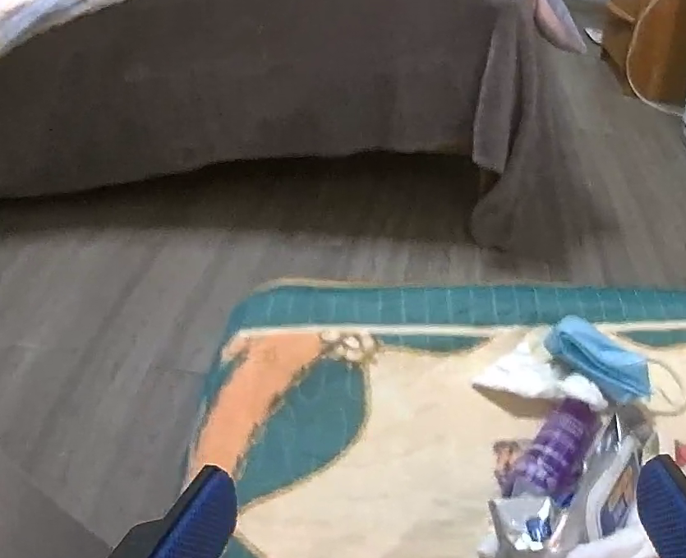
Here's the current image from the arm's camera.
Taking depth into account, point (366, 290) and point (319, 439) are 14.4 cm apart.
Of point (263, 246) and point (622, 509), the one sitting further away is point (263, 246).
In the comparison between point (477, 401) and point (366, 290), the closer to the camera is point (477, 401).
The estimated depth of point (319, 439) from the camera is 34.1 cm.
